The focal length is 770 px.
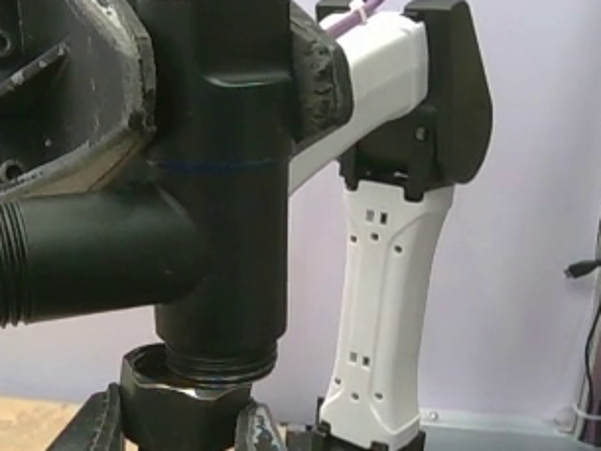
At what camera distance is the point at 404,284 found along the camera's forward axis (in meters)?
0.53

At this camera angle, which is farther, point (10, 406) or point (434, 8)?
point (10, 406)

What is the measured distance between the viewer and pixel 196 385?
13.1 centimetres

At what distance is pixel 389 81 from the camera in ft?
1.46

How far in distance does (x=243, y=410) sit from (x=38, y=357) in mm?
869

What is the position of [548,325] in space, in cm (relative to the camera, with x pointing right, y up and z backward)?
(27.2, -11.2, -87.1)

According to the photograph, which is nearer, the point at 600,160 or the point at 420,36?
the point at 420,36

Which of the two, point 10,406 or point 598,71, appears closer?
point 598,71

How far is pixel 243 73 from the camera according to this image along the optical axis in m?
0.12

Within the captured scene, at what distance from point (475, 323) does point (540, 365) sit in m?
0.09

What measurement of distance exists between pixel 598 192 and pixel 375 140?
408 mm

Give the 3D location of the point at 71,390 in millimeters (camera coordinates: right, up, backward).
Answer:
(-289, -209, -937)

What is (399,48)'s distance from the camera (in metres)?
0.44

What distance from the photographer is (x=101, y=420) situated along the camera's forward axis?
12.2 centimetres

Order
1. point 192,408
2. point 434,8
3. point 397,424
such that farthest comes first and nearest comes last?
point 397,424
point 434,8
point 192,408

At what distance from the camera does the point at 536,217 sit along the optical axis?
2.756ft

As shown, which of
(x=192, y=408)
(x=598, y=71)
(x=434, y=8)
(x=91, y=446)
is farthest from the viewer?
(x=598, y=71)

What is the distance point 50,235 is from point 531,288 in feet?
2.65

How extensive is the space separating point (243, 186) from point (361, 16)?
37.4cm

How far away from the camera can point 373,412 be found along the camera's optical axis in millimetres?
553

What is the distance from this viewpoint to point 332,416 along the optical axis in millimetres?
573

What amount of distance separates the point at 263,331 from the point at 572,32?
738mm

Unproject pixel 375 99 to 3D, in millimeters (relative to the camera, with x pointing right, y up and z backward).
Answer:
(40, 69, -440)
